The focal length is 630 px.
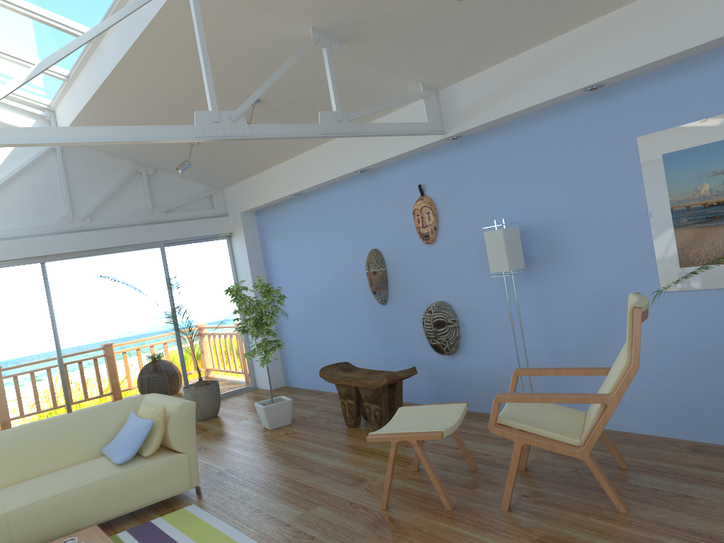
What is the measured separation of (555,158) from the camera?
13.9 ft

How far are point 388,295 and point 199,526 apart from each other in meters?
2.80

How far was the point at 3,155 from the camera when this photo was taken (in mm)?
6531

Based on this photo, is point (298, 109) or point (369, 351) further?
point (369, 351)

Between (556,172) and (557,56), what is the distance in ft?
2.49

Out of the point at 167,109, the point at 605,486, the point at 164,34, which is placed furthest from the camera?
the point at 167,109

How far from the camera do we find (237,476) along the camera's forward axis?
457 centimetres

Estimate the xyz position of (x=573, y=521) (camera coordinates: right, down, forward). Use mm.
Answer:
(1016, 1199, 3009)

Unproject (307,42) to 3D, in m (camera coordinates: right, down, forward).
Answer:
(-0.35, -1.48, 4.04)

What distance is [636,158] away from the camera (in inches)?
149

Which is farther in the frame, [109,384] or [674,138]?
[109,384]

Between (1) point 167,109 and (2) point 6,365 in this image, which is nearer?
(1) point 167,109

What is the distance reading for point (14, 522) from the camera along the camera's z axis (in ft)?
11.8

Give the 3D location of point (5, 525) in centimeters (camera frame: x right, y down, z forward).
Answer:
(-203, 145, 357)

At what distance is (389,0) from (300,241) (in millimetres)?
3613

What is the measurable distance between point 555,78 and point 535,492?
97.2 inches

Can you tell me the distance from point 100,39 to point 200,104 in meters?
0.93

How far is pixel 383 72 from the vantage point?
4.54 meters

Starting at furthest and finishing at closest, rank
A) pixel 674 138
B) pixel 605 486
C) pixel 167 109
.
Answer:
pixel 167 109 → pixel 674 138 → pixel 605 486

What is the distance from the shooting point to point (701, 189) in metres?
3.50

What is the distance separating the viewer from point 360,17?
3.92 meters

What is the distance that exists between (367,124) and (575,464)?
254 cm

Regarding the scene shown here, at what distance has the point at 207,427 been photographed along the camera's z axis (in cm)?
628
